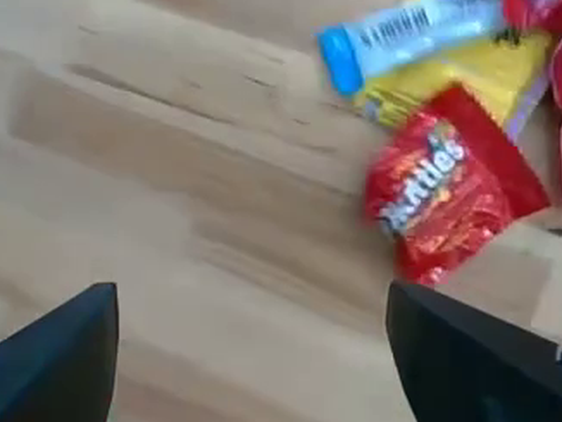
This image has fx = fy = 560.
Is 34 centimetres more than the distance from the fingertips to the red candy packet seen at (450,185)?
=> Yes
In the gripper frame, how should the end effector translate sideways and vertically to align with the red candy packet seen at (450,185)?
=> 10.2 centimetres right / 2.5 centimetres down
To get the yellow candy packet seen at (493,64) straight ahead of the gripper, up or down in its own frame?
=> Up
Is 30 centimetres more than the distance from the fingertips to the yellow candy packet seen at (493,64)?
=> Yes
